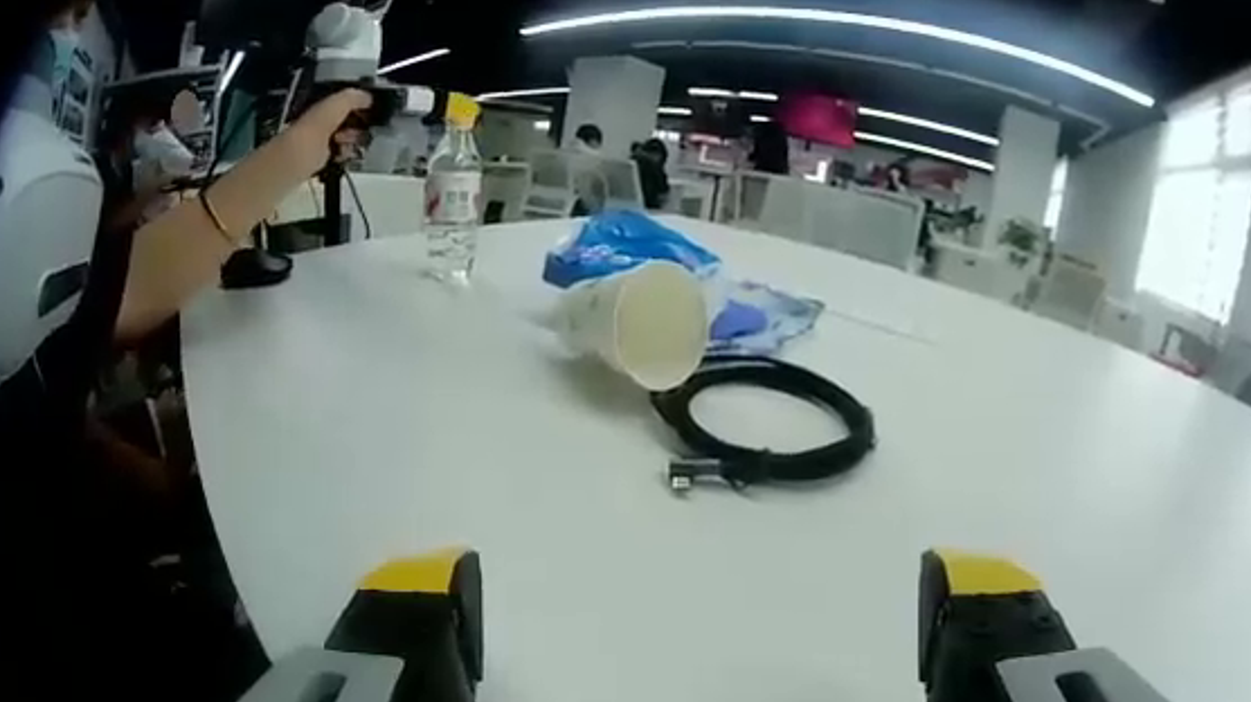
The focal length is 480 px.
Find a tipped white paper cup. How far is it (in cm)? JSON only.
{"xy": [635, 322], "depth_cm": 26.9}
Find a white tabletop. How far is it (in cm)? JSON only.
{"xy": [491, 473], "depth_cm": 20.5}
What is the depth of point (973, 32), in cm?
289.5
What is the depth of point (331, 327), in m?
0.31
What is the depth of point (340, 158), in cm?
32.8
